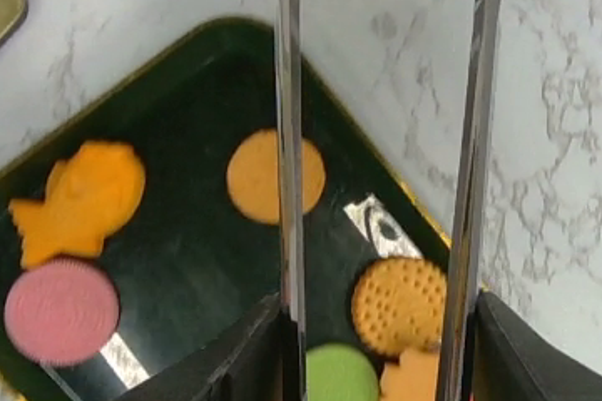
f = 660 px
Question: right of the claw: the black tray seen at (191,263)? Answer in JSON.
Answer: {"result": false}

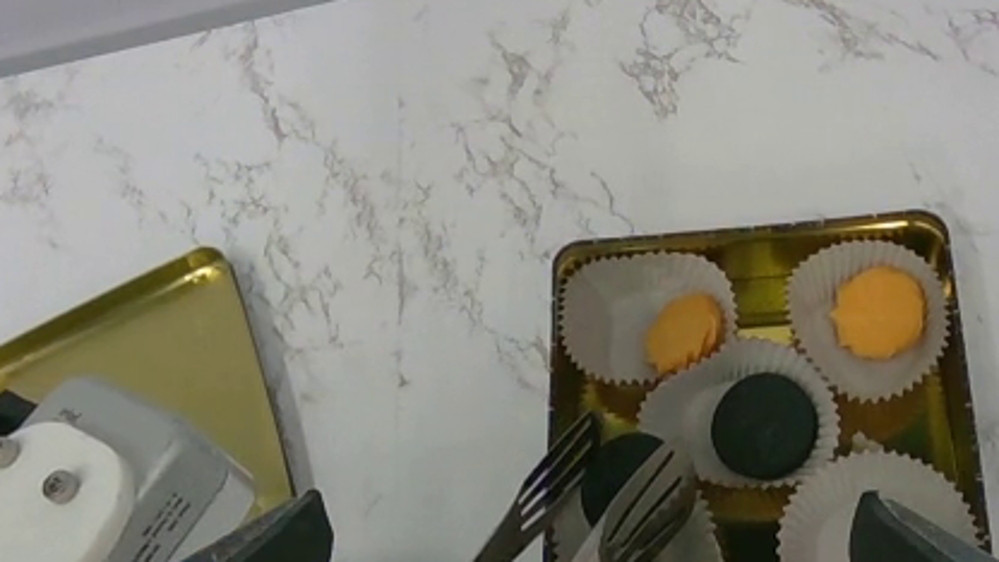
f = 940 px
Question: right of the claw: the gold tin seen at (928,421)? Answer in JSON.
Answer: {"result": true}

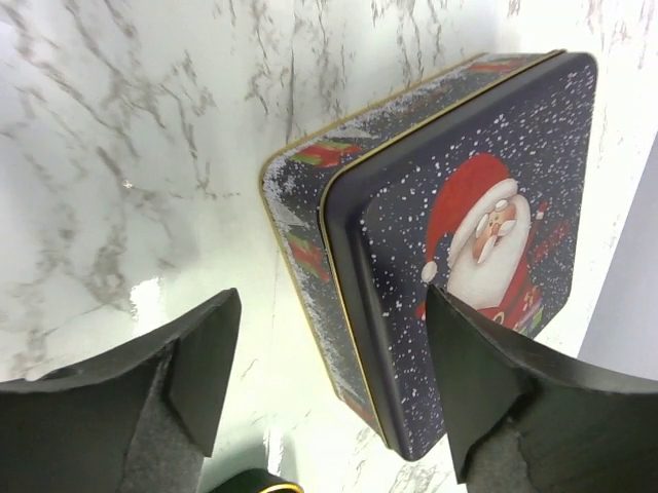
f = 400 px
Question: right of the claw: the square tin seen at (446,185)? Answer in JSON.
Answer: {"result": true}

